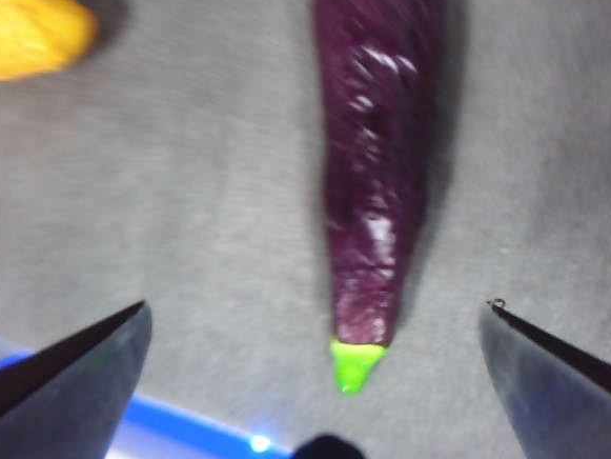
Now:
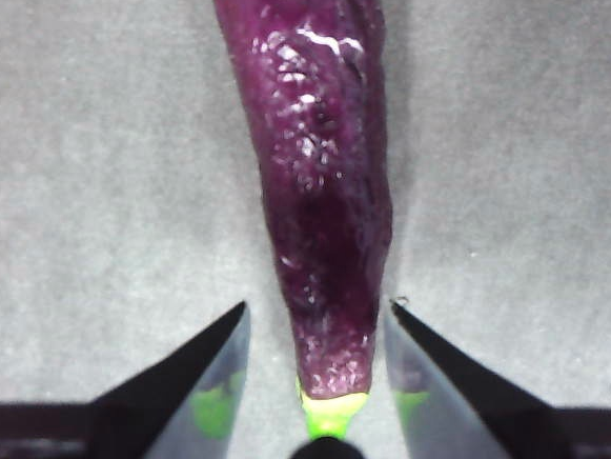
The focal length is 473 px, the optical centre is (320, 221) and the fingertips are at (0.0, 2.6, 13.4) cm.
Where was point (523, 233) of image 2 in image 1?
[551, 236]
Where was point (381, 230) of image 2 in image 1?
[414, 212]
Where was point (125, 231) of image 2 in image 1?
[221, 195]
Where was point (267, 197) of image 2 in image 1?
[327, 174]
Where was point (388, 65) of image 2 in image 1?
[444, 84]
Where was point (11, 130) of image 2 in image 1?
[150, 108]
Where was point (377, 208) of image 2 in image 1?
[412, 194]
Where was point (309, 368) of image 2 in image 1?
[338, 315]
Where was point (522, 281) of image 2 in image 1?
[546, 279]
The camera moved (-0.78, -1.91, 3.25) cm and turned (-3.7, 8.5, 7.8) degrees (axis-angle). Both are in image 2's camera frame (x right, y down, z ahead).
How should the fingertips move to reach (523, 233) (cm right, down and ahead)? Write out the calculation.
Same point in image 1: (551, 236)
Lens distortion: small
With the camera's turn undone = (551, 236) rotated by (3.7, -8.5, -7.8) degrees = (468, 180)
Parallax in x = 468 − 523 = -55 px
Pixels from centre = 468 − 320 = 148 px
Depth = (focal length × move right − pixels from centre × move ahead) / parallax = (473 × (-0.78) − 148 × 3.25) / (-55) = (-368.94 − 481) / (-55) = -849.94 / (-55) = 15.5 cm
Right of the camera = (x − centre x) × depth / focal length = (523 − 320) × 15.5 / 473 = 6.7 cm
Down from the camera = (y − centre y) × depth / focal length = (233 − 221) × 15.5 / 473 = 0.4 cm
From the fingertips = (right, down, depth) − fingertips = (6.7, 0.4, 15.5) − (0.0, 2.6, 13.4) = (6.7, -2.2, 2.1) cm
Between the fingers? no
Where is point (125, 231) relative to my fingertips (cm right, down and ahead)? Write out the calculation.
Same point in image 1: (221, 195)
Lens distortion: small
With the camera's turn undone = (221, 195) rotated by (3.7, -8.5, -7.8) degrees = (139, 182)
Parallax in y = 182 − 231 = -49 px
Pixels from centre = 182 − 221 = -39 px
Depth = (focal length × move down − pixels from centre × move ahead) / parallax = (473 × (-1.91) − (-39) × 3.25) / (-49) = (-903.43 − (-126.75)) / (-49) = -776.68 / (-49) = 15.9 cm
Right of the camera = (x − centre x) × depth / focal length = (125 − 320) × 15.9 / 473 = -6.6 cm
Down from the camera = (y − centre y) × depth / focal length = (231 − 221) × 15.9 / 473 = 0.3 cm
From the fingertips = (right, down, depth) − fingertips = (-6.6, 0.3, 15.9) − (0.0, 2.6, 13.4) = (-6.6, -2.3, 2.5) cm
Between the fingers? no
